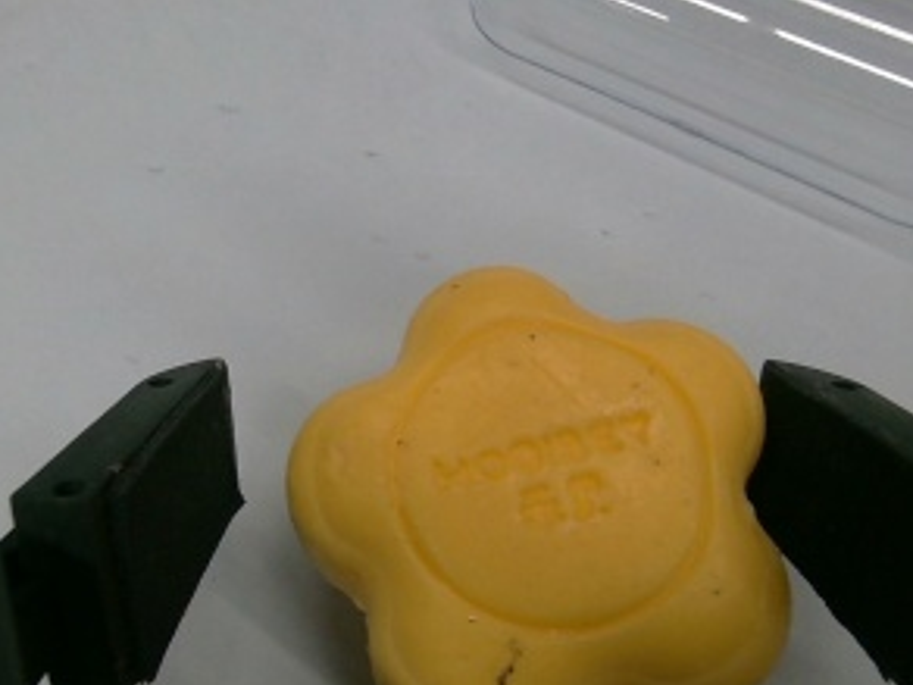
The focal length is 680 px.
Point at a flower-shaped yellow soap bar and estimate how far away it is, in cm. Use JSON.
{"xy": [520, 505], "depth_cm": 7.8}
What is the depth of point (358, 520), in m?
0.081
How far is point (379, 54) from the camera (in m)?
0.160
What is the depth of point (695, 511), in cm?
7.7
